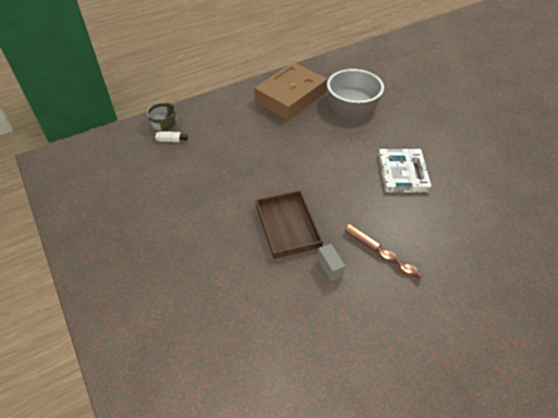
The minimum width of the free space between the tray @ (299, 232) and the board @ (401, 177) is 12.1 cm.
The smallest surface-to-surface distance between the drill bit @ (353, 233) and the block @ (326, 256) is 4.0 cm.
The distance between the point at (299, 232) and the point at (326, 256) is 6.6 cm.
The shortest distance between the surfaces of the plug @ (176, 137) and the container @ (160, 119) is 1.2 cm.
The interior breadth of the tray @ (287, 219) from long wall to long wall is 6.3 cm.
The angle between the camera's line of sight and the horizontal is 50 deg.
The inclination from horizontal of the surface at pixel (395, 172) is 0 deg.
